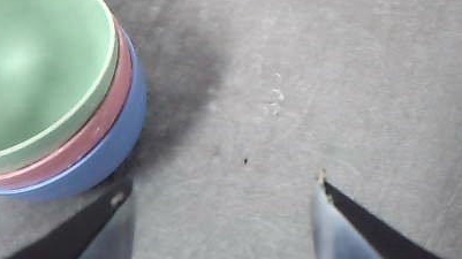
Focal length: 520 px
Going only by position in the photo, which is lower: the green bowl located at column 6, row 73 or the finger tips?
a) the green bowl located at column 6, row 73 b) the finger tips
b) the finger tips
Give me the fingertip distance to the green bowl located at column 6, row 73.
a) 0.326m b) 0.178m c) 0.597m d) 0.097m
a) 0.326m
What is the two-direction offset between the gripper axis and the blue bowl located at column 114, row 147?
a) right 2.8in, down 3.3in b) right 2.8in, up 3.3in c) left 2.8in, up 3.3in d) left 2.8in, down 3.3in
d) left 2.8in, down 3.3in
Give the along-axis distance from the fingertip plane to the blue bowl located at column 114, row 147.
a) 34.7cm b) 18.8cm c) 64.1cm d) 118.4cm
b) 18.8cm
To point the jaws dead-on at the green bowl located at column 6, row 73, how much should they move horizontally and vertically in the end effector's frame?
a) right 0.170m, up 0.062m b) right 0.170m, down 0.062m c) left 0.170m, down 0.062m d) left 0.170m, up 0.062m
c) left 0.170m, down 0.062m
